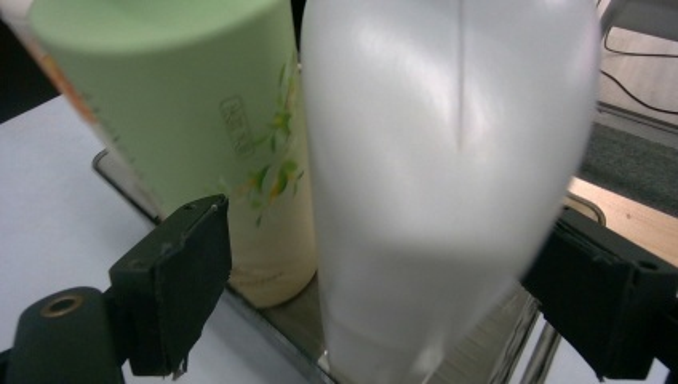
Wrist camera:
Give the 3D distance separating the point at (192, 165) and the point at (131, 279). Answer in a sentence.
As the crow flies, the point at (192, 165) to the point at (131, 279) is 6.4 cm.

How far away does the point at (234, 117) sit from the point where this was shot? Answer in a sentence.
The depth of the point at (234, 117) is 11.3 cm.

What's the camera depth reading for the point at (131, 279)? Answer in a sentence.
Looking through the camera, the point at (131, 279) is about 6.3 cm away.

